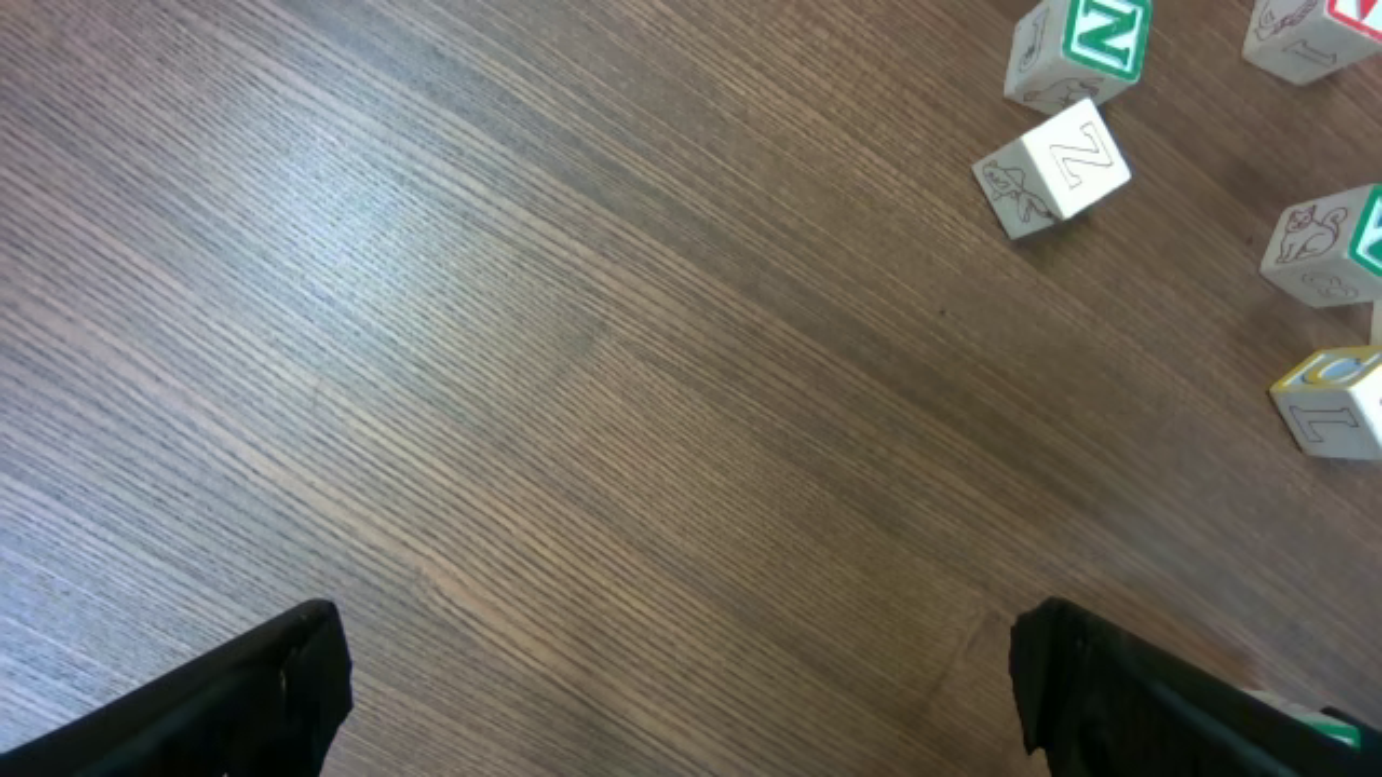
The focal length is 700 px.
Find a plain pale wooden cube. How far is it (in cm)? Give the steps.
Location: (1059, 169)
Edges: (1030, 132), (1076, 213)
Span in pixels = √((1076 − 1030)² + (213 − 132)²) = 93 px
Real span ≈ 3.0 cm
Depth = focal length × real span ÷ span in pixels = 700 × 3.0 ÷ 93 = 22.6 cm
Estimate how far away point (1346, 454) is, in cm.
25.5
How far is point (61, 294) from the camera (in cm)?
19.9
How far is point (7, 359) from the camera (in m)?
0.195
